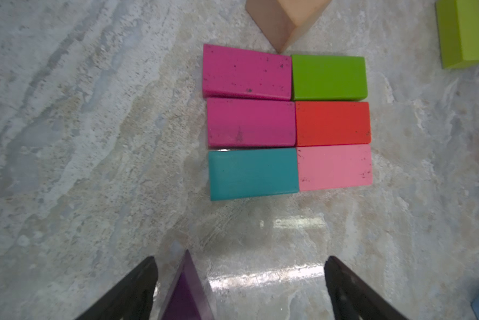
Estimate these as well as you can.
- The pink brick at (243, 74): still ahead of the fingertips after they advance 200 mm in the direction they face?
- No.
